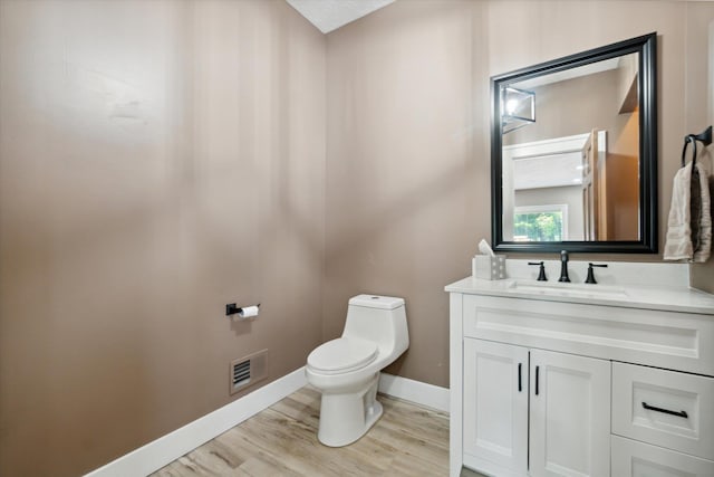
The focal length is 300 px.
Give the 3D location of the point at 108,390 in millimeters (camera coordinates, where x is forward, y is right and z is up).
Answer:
(1311, -1071, -655)

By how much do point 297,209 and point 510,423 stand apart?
177cm

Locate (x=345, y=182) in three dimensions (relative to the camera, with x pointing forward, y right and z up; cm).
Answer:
(240, -9, 44)

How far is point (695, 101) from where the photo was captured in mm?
1325

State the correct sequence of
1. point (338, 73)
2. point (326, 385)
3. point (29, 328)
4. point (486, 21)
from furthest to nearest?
1. point (338, 73)
2. point (486, 21)
3. point (326, 385)
4. point (29, 328)

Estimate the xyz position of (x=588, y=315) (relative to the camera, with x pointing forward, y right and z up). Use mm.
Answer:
(1147, 874, -291)

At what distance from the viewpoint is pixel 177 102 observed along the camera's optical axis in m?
1.56

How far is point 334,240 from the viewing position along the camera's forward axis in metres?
2.45

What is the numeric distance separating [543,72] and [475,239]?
988mm

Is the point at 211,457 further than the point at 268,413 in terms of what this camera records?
No

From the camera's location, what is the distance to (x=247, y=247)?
1912mm

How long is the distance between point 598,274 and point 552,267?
195 mm

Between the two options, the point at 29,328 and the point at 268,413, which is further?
the point at 268,413

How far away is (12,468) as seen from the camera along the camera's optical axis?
1.08 metres

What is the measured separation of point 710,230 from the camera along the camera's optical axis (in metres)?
1.14

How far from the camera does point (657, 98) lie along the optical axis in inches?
55.4

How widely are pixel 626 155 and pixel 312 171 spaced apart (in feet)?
6.26

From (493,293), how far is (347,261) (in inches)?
49.4

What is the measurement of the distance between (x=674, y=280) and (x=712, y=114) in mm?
705

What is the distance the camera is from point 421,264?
6.69 ft

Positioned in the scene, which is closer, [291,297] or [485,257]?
[485,257]

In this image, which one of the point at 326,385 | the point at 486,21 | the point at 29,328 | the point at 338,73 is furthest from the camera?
the point at 338,73

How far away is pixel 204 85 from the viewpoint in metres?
1.67
